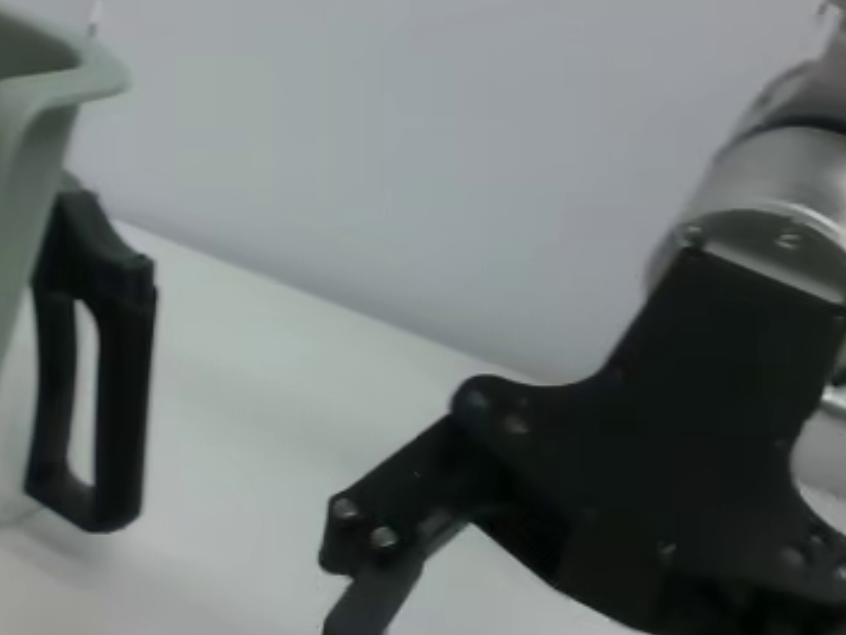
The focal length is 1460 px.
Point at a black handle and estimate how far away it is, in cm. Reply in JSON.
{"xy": [89, 267], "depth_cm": 44.5}
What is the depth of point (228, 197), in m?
0.87
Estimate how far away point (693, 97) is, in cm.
78.5
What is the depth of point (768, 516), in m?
0.32
